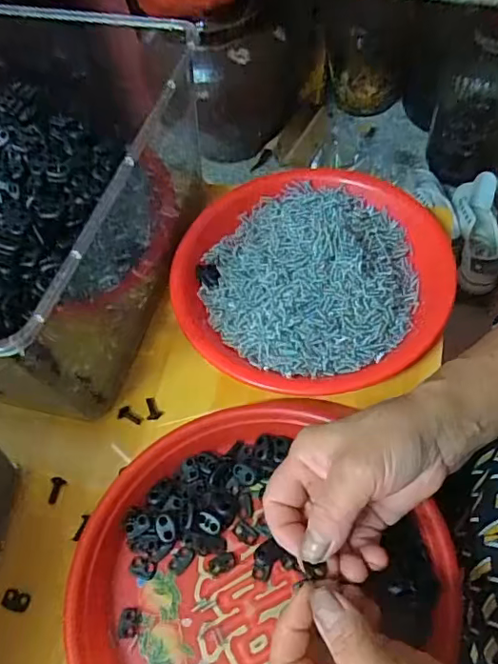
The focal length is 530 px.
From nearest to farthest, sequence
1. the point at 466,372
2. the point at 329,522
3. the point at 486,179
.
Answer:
1. the point at 329,522
2. the point at 466,372
3. the point at 486,179

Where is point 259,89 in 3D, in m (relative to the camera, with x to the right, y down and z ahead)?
(0.031, -0.473, 1.128)

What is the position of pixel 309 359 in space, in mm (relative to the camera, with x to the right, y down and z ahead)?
(49, 24, 403)

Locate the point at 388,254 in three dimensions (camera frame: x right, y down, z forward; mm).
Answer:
(124, -64, 461)

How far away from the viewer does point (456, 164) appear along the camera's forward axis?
3.732ft

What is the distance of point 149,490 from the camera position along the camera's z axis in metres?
0.378

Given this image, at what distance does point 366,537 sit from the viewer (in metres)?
0.295

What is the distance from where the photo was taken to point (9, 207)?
0.464m

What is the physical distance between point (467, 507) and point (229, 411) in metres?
0.202

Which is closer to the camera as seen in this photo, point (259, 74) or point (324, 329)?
point (324, 329)

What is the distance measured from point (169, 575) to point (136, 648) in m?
0.047

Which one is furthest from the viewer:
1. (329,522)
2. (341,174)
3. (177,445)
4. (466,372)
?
(341,174)

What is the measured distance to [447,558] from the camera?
1.011 feet

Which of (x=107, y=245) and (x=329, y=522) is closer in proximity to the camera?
(x=329, y=522)

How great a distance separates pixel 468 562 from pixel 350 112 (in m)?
1.281

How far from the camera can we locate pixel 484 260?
0.953m

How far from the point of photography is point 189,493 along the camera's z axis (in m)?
0.373

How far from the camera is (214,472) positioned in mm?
375

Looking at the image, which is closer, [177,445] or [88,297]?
[177,445]

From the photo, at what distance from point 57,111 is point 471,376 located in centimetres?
43.6

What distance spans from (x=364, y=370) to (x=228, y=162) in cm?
96.4

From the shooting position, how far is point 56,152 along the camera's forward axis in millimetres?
503

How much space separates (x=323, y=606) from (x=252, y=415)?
15.8cm
